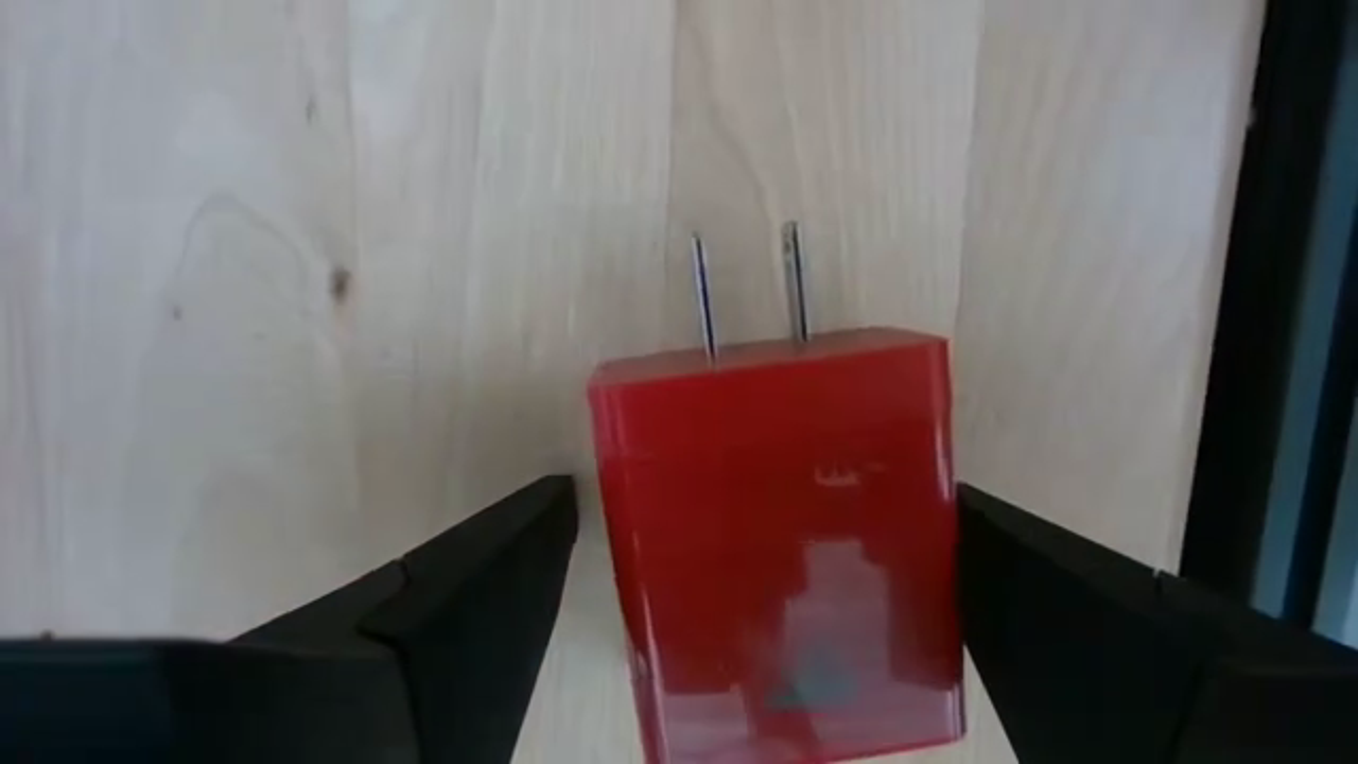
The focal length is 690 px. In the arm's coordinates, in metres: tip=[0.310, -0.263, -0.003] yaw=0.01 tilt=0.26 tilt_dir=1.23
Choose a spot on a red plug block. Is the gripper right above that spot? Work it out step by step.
Red plug block: pixel (773, 542)
Where the gripper would land: (748, 508)
Error right in the picture ≈ -0.001 m
Error up in the picture ≈ 0.003 m
Picture right, in the arm's axes = (cos(yaw), sin(yaw)) = (cos(0.01), sin(0.01)) = (1.000, 0.010)
Picture up, in the arm's axes = (-sin(yaw), cos(yaw)) = (-0.010, 1.000)
Move = error right × picture right + error up × picture up = -0.001 × (1.000, 0.010) + 0.003 × (-0.010, 1.000) = (-0.001, 0.003) m
New position = tip + move = (0.310, -0.263) + (-0.001, 0.003) = (0.309, -0.260) m
Length of the move = √((-0.001)² + 0.003²) = 0.003 m
Lined up (within 0.02 m)? 0.003 < 0.02, so yes
